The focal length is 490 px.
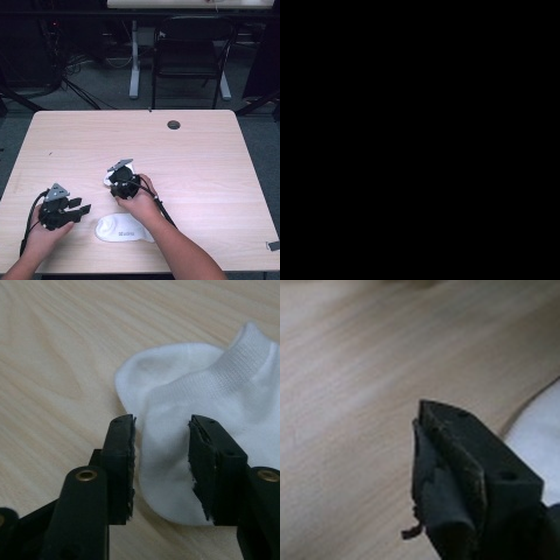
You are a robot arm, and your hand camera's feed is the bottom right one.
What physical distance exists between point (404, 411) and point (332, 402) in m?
0.024

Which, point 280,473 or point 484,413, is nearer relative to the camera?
point 280,473

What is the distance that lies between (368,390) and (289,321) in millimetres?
38

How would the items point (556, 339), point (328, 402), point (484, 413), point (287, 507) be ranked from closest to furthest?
point (287, 507)
point (328, 402)
point (484, 413)
point (556, 339)

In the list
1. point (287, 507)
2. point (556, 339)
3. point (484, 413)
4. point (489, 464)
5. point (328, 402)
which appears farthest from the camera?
point (556, 339)

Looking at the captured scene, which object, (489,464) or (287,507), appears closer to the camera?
(489,464)

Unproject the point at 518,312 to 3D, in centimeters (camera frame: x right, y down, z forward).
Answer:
(3.7, -4.3, 20.9)

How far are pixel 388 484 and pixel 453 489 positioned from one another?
65 mm

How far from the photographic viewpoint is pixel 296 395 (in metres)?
0.152

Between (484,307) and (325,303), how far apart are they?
0.212 ft

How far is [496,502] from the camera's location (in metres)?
0.076

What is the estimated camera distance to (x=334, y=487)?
14.1 cm

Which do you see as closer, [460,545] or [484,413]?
[460,545]

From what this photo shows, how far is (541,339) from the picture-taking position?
0.204 metres

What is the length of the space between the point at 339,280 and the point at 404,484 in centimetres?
8.5

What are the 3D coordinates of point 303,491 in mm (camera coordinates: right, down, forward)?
(-33, 21, 136)

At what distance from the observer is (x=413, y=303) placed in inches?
7.54

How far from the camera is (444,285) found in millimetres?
203

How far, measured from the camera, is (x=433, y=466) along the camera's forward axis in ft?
0.293

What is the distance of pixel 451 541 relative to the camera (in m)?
0.080

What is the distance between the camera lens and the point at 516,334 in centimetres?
20.1

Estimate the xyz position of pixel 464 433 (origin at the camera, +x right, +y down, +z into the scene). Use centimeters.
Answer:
(0.7, 0.2, 8.9)

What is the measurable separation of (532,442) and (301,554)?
8.5cm
